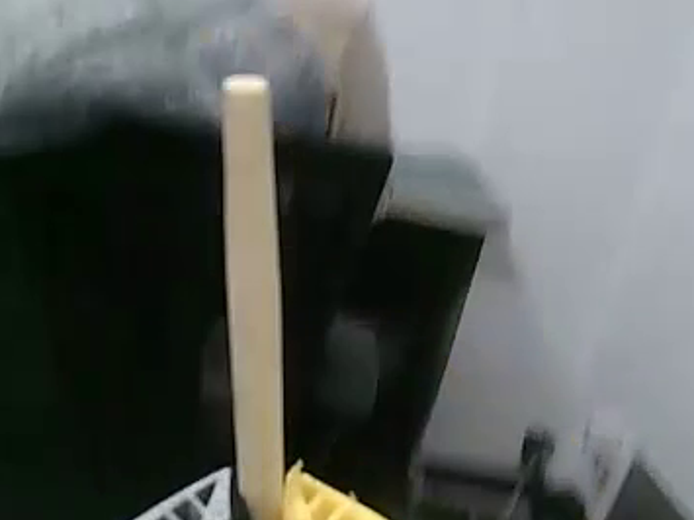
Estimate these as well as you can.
(1) between point (403, 290) and point (145, 198) which is further from camera
Solution: point (403, 290)
(2) Guess how far point (114, 305) is from the lens.
Solution: about 625 millimetres
(3) ok so point (448, 395) and point (675, 268), which one is further away from the camera in this shot
Solution: point (448, 395)
(4) Point (139, 327) — depth?
Solution: about 641 millimetres
(5) Can you tell how far point (122, 333) is from the camera?
Solution: about 638 millimetres
